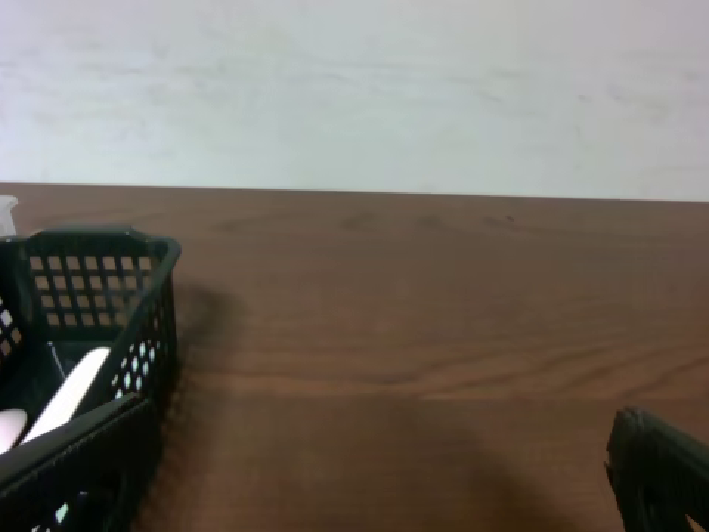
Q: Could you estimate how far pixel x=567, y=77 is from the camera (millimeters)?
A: 545 mm
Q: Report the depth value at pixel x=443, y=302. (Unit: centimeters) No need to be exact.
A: 42 cm
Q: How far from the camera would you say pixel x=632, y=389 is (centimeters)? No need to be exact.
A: 33 cm
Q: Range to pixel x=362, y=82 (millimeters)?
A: 555 mm
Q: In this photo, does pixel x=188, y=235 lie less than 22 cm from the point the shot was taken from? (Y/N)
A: N
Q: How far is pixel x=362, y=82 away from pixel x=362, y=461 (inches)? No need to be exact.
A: 17 in
